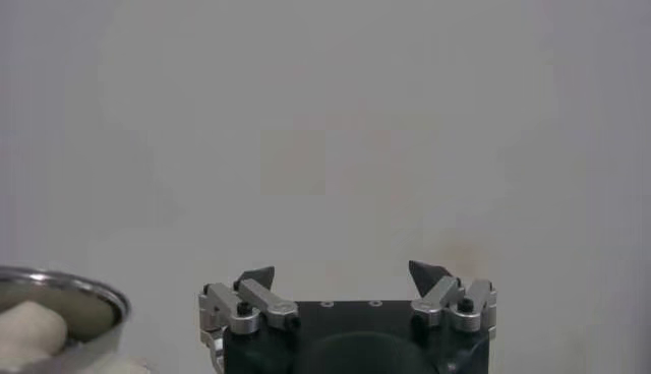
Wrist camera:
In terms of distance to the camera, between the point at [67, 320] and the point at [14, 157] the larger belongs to the point at [14, 157].
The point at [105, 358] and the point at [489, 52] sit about 27.0in from each other.
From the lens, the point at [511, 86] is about 23.2in away.
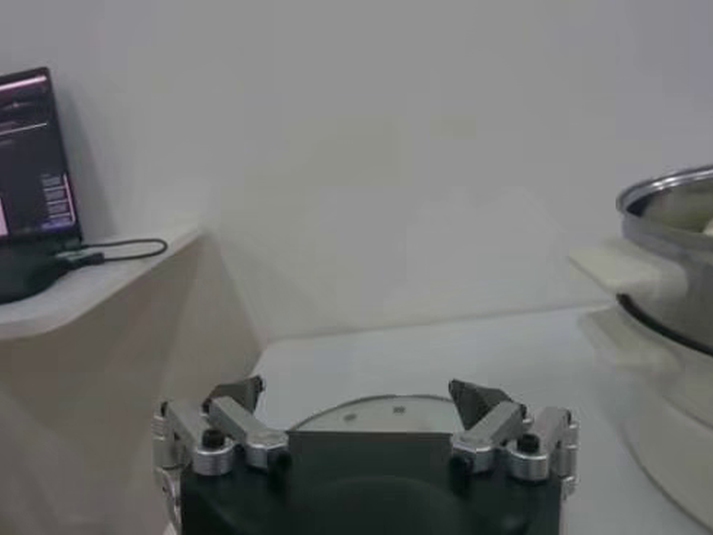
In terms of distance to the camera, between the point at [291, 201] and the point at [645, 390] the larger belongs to the point at [291, 201].
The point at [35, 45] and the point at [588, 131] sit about 30.5in from each other.
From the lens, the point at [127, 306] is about 30.2in away.
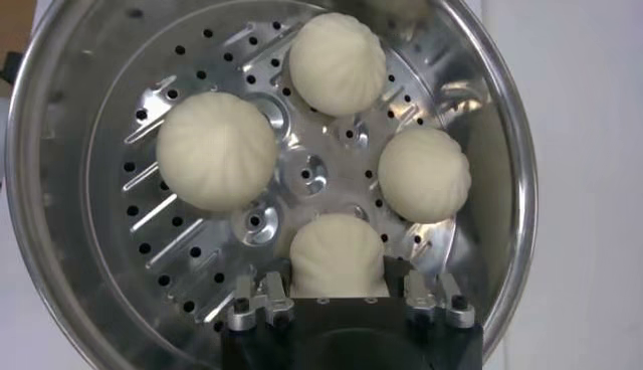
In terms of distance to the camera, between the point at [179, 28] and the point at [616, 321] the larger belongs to the point at [616, 321].
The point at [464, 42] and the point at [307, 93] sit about 4.9in from each other.
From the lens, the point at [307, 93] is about 9.2in away.
